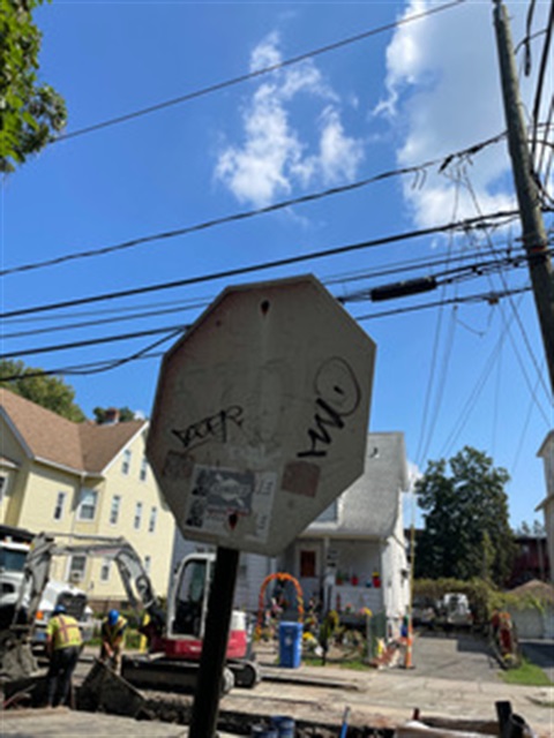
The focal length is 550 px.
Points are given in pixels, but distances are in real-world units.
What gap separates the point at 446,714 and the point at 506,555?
49.2 metres

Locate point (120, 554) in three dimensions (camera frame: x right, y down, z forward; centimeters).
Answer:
(-376, 445, 1321)

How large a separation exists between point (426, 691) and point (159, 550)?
22422 mm

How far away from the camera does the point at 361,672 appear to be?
1519cm

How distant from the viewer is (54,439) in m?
28.1

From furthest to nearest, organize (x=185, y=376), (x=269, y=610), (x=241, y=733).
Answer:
(x=269, y=610)
(x=241, y=733)
(x=185, y=376)

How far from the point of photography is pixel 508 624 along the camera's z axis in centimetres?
1970

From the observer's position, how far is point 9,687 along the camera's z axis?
9477mm

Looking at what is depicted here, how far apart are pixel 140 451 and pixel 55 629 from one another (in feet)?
72.4

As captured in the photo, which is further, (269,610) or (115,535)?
(115,535)

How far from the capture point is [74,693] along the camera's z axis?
31.2ft

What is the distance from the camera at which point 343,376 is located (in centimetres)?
190

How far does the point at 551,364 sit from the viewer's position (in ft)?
18.0

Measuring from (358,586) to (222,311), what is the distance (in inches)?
918

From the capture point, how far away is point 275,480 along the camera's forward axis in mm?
1841

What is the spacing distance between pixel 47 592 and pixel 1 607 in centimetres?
198

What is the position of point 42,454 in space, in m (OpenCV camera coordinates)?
(-10.85, 3.97, 25.38)

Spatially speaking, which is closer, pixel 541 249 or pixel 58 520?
pixel 541 249

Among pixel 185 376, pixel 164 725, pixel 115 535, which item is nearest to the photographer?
pixel 185 376

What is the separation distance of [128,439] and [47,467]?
5.30 m

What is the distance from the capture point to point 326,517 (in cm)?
2467

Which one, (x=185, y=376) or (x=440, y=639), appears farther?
(x=440, y=639)

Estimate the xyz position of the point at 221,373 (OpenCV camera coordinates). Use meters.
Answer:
(-0.21, 0.02, 2.06)
